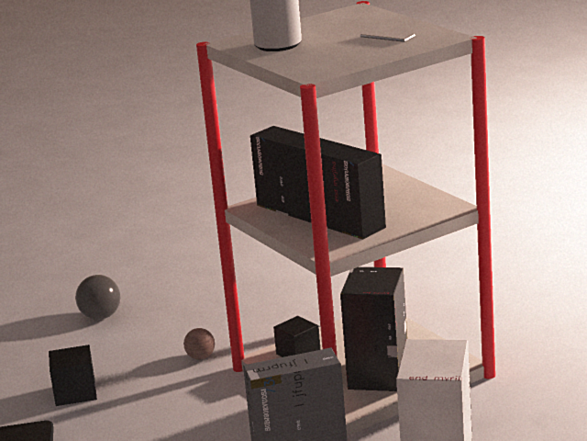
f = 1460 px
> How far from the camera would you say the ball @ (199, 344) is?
1.84 m
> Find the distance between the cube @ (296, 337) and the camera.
1.78 m
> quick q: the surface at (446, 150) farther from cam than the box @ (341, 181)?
yes
